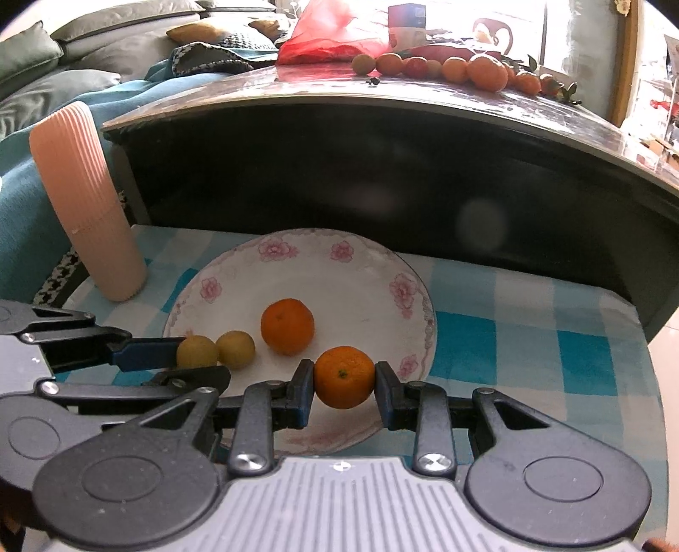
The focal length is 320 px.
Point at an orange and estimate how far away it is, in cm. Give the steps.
Pixel: (343, 372)
Edge pixels: (344, 346), (344, 409)
Apparent size = 409 − 346 = 63 px
Actual size ≈ 2.8 cm
Depth = focal length × actual size ÷ apparent size = 320 × 2.8 ÷ 63 = 14.2 cm
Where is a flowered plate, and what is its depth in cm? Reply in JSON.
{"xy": [366, 299], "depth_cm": 23.1}
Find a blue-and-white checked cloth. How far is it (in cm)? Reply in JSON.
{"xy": [564, 347], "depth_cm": 19.9}
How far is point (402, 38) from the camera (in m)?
0.402
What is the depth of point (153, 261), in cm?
29.5
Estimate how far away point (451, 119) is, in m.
0.166
